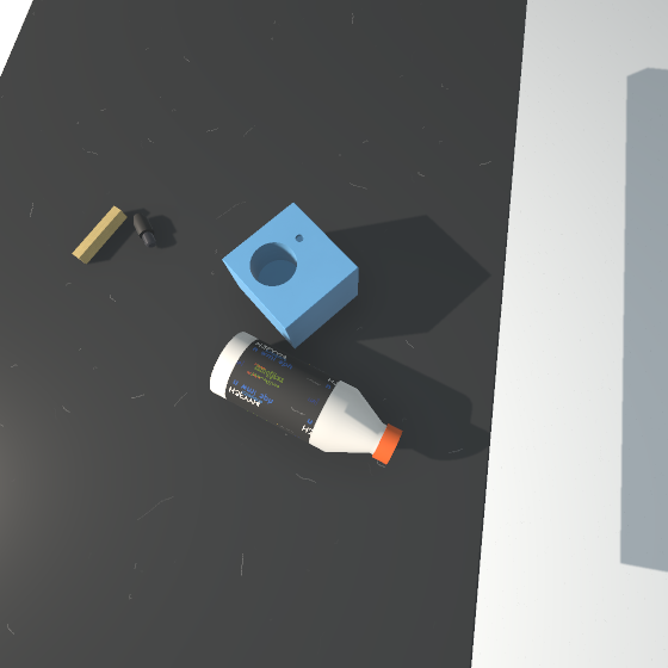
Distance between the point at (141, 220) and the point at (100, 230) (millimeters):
41
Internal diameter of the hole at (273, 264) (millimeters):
40
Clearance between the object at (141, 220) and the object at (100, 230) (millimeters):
12
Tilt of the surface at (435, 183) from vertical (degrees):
90
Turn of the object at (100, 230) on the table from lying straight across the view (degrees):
55
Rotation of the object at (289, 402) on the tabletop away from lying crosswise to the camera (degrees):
27
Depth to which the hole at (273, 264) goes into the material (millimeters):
36
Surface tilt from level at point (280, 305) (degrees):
0
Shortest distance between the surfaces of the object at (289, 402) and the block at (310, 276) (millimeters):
11
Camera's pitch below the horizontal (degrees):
74
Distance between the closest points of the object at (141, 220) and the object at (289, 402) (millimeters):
141
